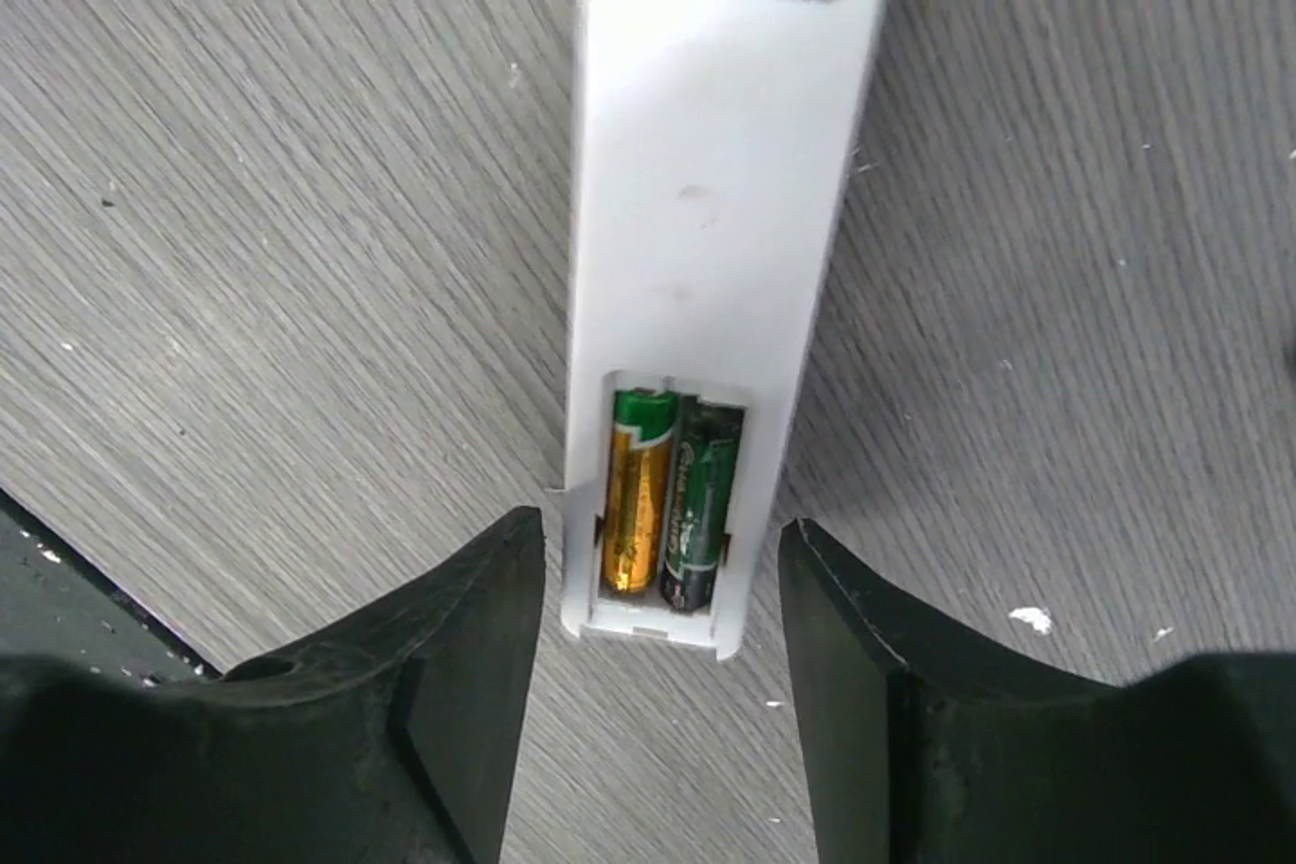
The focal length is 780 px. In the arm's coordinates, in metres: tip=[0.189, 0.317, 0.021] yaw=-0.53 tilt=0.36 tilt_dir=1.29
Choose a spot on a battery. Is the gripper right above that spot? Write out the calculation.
Battery: at (641, 449)
Spot straight below the gripper: (659, 522)
Error right in the picture: about -0.002 m
Error up in the picture: about 0.024 m
Picture right, in the arm's axes = (cos(yaw), sin(yaw)) = (cos(-0.53), sin(-0.53)) = (0.863, -0.506)
Picture up, in the arm's axes = (-sin(yaw), cos(yaw)) = (0.506, 0.863)
Move = error right * picture right + error up * picture up = -0.002 * (0.863, -0.506) + 0.024 * (0.506, 0.863) = (0.010, 0.022) m
New position = tip + move = (0.189, 0.317) + (0.010, 0.022) = (0.199, 0.339) m
Distance to move = sqrt(0.010^2 + 0.022^2) = 0.024 m
Lined up (within 0.02 m)? 0.024 >= 0.02, so no
